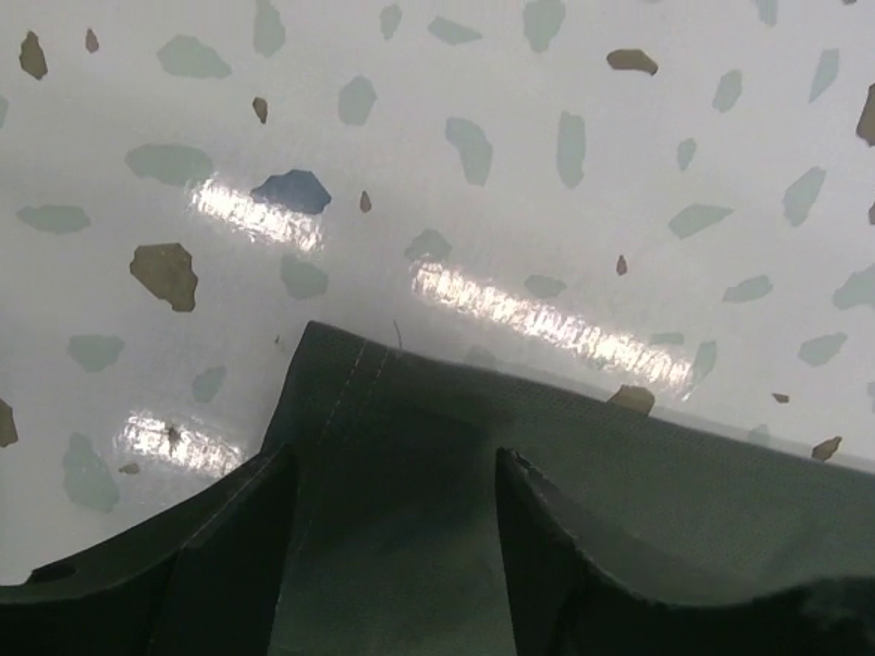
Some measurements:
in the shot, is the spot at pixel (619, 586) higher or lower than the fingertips lower
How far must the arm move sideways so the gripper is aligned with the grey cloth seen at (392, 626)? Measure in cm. left 0.2 centimetres
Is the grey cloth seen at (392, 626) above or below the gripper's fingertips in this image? below
